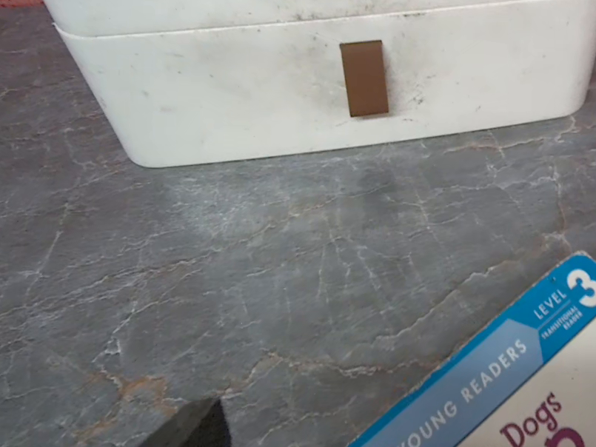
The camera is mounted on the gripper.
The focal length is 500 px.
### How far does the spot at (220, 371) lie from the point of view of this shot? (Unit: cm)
22.3 cm.

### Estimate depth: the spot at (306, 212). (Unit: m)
0.262 m.

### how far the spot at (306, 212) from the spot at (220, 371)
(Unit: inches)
3.0 in.

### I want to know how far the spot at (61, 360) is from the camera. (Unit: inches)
9.6 in.

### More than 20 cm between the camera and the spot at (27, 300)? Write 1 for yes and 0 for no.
1

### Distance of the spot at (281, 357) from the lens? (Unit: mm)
219 mm.

